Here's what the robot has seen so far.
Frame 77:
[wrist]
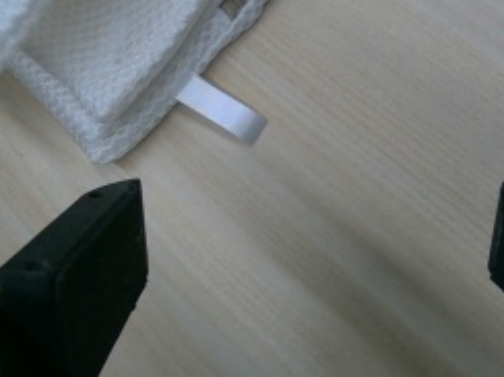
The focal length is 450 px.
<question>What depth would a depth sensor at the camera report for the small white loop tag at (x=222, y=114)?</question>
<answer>About 15.8 cm.</answer>
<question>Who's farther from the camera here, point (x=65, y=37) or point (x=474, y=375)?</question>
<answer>Point (x=65, y=37).</answer>
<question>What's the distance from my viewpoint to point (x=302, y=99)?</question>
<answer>About 15.2 cm.</answer>
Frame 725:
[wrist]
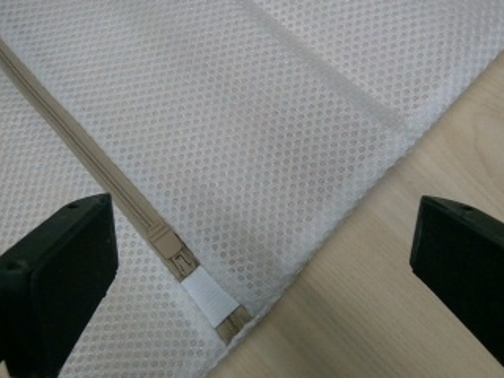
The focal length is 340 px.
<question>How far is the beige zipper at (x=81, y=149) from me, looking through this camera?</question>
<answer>About 17.1 cm.</answer>
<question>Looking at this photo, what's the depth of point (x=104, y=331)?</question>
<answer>About 15.3 cm.</answer>
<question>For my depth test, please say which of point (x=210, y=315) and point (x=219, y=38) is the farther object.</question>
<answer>Point (x=219, y=38).</answer>
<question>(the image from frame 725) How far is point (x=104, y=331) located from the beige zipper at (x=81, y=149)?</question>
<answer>About 9.0 cm.</answer>
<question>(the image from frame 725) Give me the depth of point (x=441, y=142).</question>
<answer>About 16.6 cm.</answer>
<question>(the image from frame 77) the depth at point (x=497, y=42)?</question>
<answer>About 13.6 cm.</answer>
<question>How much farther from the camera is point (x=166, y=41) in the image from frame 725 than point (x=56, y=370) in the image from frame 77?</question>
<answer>11.3 cm.</answer>
